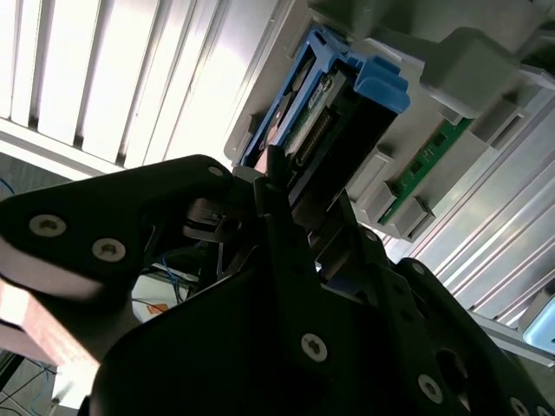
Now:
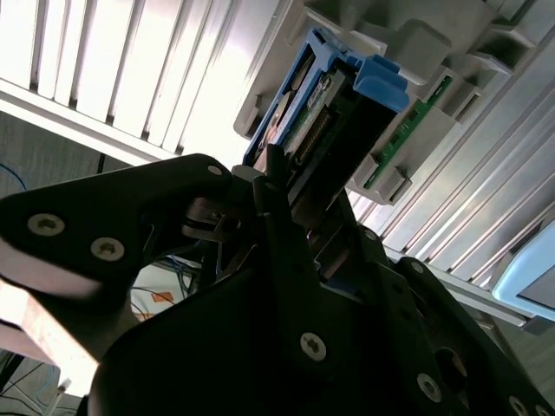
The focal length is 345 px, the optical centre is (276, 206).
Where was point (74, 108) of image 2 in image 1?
[35, 129]
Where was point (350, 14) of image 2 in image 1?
[366, 17]
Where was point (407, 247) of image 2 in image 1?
hidden
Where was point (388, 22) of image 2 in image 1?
[411, 27]
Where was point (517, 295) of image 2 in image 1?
[552, 340]
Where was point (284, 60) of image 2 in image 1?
[285, 72]
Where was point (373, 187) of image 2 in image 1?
[389, 222]
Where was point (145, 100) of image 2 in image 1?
[119, 119]
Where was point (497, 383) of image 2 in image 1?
on the gripper
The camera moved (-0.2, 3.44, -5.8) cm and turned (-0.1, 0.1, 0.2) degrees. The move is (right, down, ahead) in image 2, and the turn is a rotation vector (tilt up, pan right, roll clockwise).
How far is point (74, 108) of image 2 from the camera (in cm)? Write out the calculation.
Same point in image 1: (35, 129)
Lens distortion: small
With the camera's turn undone = (35, 129) rotated by (0.1, -0.1, -0.2) degrees = (34, 129)
Disparity in x = 34 − 74 = -40 px
Pixels from centre = 34 − 276 = -242 px
Depth = (focal length × move right − pixels from centre × move ahead) / disparity = (345 × (-0.2) − (-242) × (-5.8)) / (-40) = (-69 − 1403.6) / (-40) = -1472.6 / (-40) = 36.8 cm
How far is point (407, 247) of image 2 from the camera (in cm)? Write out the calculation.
Same point in image 1: hidden, so can't triangulate
Depth by eye ≈ 45.8 cm
